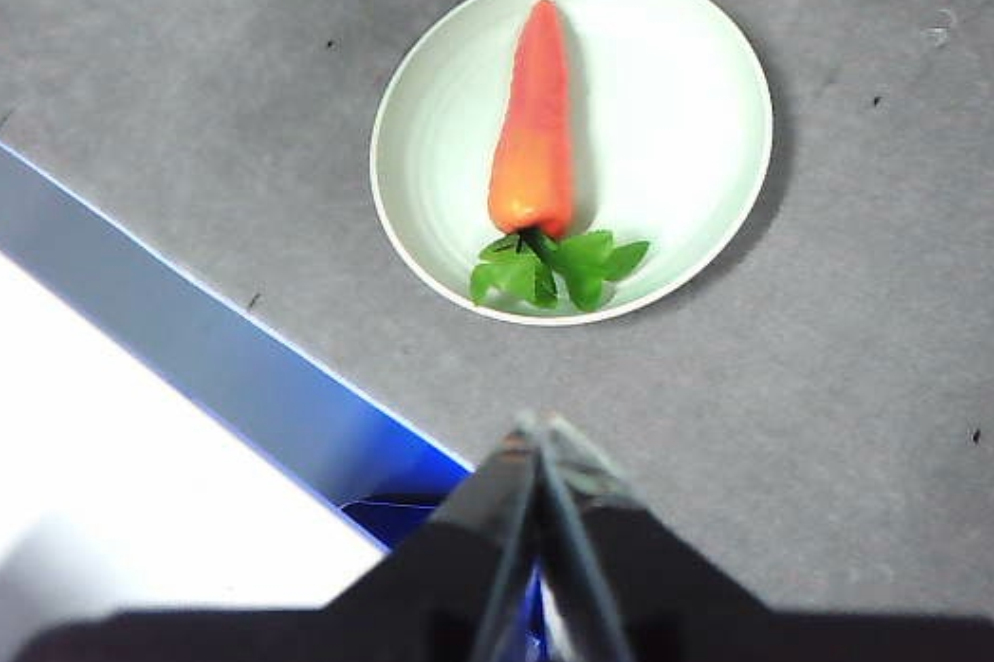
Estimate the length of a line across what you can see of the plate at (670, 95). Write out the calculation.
Actual size ≈ 19.4 cm
Edges: (372, 145), (771, 145)
Size in pixels = 771 − 372 = 399 px
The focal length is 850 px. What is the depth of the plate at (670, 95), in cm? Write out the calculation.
Distance = focal length × actual size ÷ size in pixels = 850 × 19.4 ÷ 399 = 41.3 cm
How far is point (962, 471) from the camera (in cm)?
35.2
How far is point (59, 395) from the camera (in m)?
0.438
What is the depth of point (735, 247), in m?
0.405
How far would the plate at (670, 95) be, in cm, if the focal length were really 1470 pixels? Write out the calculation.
Distance = focal length × actual size ÷ size in pixels = 1470 × 19.4 ÷ 399 = 71.5 cm
